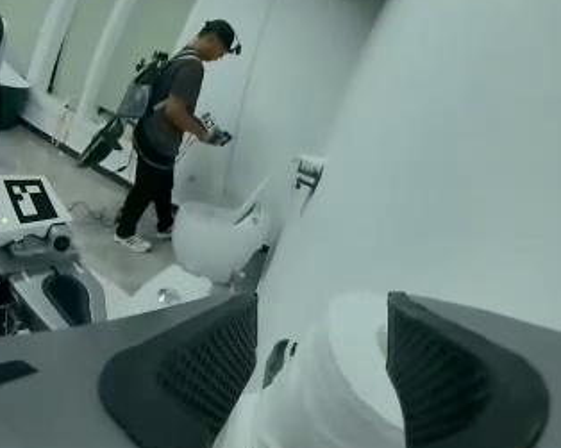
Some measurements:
Q1. Who is nearer to the camera, point (447, 231) or point (476, 270)?
[1] point (447, 231)
[2] point (476, 270)
A1. 2

Q2. Who is nearer to the camera, point (206, 152) or point (354, 207)?
[1] point (206, 152)
[2] point (354, 207)
A2. 2

Q3. Who is nearer to the camera, point (209, 209) or point (84, 136)?
[1] point (209, 209)
[2] point (84, 136)
A3. 1

Q4. Can you tell how far point (102, 15) is from the camera?
[1] 2.68 meters
[2] 1.88 meters
A4. 2

Q5. distance point (447, 231) and point (354, 207)
[1] 0.34 meters
[2] 0.23 meters
A5. 1

